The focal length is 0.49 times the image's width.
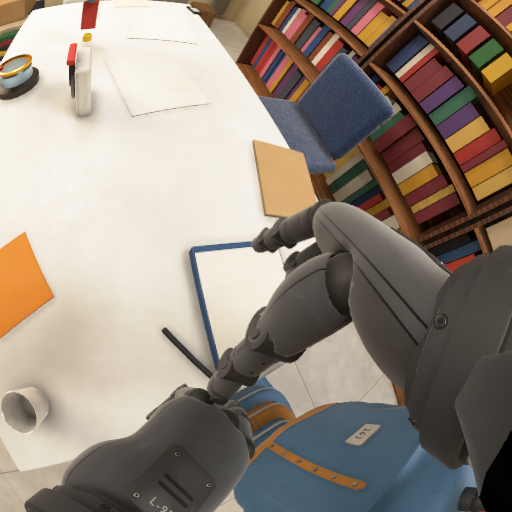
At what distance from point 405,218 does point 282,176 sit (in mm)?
1197

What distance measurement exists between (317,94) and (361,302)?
4.752 ft

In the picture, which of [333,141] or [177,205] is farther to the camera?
[333,141]

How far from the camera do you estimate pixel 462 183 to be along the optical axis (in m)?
1.134

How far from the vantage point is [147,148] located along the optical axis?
0.517 metres

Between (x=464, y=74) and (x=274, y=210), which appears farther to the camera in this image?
(x=464, y=74)

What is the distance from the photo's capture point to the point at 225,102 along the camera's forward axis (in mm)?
692

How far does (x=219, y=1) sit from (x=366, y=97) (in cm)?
323.2

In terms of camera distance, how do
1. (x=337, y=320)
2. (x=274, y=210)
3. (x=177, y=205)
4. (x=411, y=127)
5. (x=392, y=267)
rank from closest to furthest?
1. (x=392, y=267)
2. (x=337, y=320)
3. (x=177, y=205)
4. (x=274, y=210)
5. (x=411, y=127)

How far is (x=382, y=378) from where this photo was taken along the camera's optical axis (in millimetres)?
1667

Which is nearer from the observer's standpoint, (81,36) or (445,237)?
(81,36)

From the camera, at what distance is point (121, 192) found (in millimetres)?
458

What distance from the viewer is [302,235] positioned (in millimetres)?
151

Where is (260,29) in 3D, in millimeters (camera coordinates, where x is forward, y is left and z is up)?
(1763, -45, 2261)

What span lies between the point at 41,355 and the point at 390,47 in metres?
2.049

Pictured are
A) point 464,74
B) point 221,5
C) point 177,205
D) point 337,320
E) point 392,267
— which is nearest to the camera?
point 392,267

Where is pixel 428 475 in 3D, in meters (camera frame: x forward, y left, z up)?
(0.182, -0.232, -0.295)

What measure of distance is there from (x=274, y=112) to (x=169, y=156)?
0.890 metres

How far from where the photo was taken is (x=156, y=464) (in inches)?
3.04

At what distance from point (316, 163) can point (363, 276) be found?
4.056 ft

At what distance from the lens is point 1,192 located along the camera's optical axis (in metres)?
0.319

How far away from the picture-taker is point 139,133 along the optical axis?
519 millimetres

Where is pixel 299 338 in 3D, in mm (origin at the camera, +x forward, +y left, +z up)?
(95, -17, -33)
